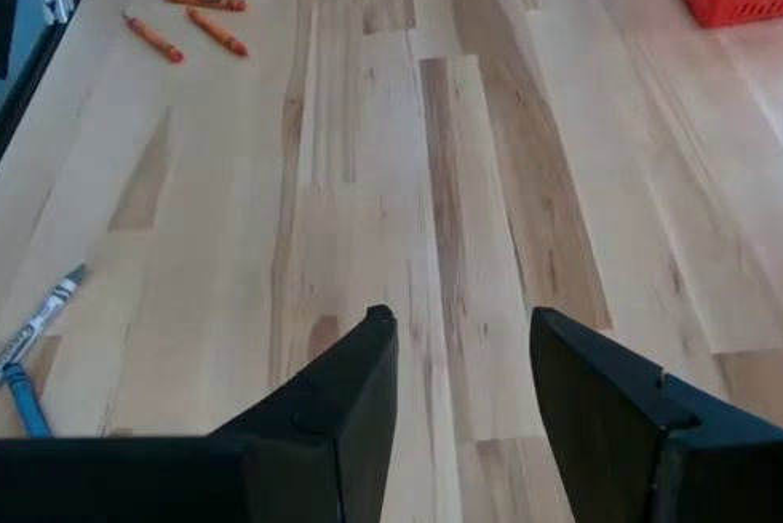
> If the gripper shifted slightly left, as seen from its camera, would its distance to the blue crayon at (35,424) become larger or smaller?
smaller
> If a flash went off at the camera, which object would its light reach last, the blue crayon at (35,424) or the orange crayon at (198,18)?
the orange crayon
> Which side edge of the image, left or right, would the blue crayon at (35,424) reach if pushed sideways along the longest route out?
right
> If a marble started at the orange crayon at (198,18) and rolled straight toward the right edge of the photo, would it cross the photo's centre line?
yes
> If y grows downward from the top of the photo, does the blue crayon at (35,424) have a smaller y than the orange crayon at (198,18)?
no
